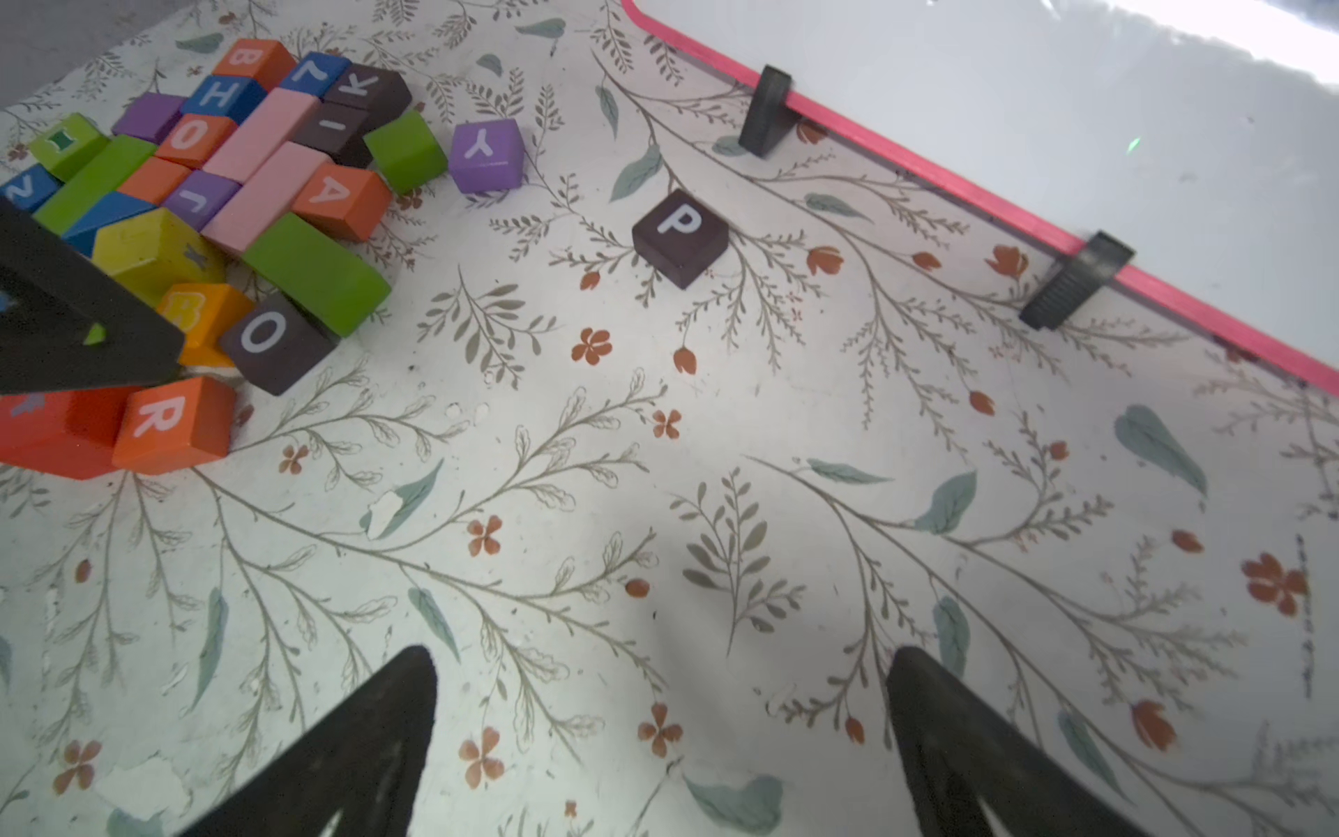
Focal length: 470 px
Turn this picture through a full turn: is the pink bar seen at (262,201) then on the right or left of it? left
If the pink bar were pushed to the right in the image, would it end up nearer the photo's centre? yes
